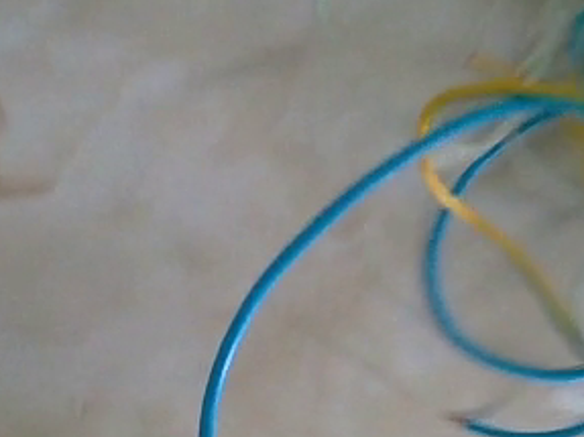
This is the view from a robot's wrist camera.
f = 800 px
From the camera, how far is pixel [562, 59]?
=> 16.3 centimetres
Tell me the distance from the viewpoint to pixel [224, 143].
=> 15.0 centimetres
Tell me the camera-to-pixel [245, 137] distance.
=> 15.1 centimetres
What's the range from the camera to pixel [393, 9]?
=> 16.0 centimetres
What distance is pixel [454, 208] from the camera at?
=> 15.4 centimetres
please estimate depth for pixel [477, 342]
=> 15.0 centimetres
